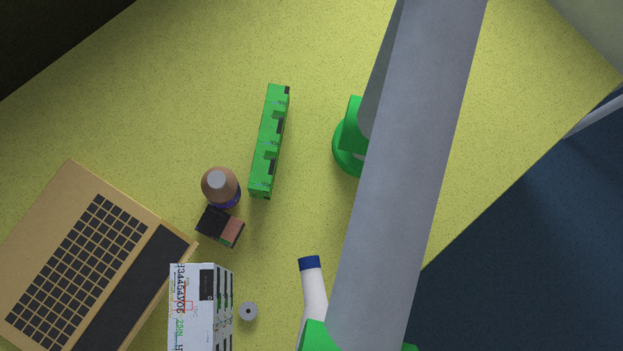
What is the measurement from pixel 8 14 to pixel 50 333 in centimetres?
53.2

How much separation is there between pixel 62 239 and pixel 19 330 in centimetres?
16.7

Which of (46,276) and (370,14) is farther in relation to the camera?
(370,14)

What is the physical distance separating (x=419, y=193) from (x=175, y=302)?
1.272 ft

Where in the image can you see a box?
(269,142)

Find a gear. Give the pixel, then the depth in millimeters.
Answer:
(244, 309), 1017 millimeters

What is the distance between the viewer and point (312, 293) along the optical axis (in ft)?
2.53

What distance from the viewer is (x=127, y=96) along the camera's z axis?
1.10 metres

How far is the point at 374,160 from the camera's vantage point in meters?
0.52

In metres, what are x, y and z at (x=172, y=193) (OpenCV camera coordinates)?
(-0.255, 0.033, 1.068)

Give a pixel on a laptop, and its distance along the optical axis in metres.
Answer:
[85, 266], 1.022 metres

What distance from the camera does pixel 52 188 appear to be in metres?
1.05

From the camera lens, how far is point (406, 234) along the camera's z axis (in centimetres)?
49.8

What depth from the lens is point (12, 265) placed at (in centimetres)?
101.7

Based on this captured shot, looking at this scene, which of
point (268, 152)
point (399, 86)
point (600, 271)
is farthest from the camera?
point (600, 271)

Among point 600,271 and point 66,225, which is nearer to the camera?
point 66,225

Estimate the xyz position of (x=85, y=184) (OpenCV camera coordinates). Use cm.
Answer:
(-41.0, 1.6, 105.2)

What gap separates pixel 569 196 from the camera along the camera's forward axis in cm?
177.8

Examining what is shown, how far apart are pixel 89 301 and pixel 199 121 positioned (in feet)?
1.24

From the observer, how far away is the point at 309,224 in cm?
106.8
